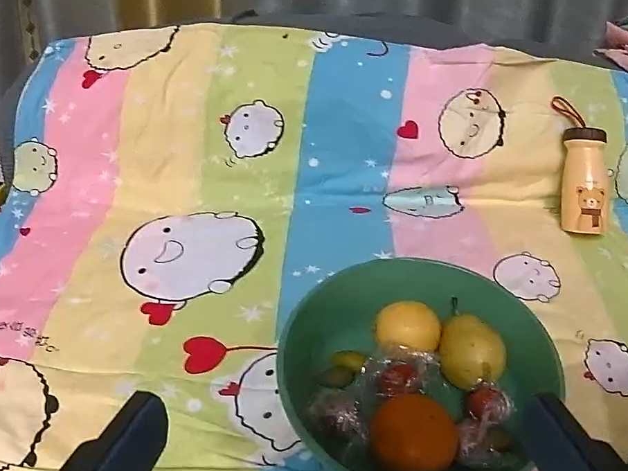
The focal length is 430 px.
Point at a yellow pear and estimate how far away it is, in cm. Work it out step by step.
Position in the image: (473, 351)
Opposite edges: (472, 315), (472, 388)
Apparent size = 388 - 315 = 73 px
Real size ~ 6.0 cm
Depth = focal length * real size / apparent size = 430 * 6.0 / 73 = 35.3 cm
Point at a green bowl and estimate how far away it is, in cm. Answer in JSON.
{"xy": [334, 316], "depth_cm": 35.3}
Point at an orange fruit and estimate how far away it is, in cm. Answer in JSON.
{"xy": [415, 438], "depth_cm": 26.8}
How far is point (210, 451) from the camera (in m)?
0.298
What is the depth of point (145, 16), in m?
0.700
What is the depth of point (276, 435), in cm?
31.4
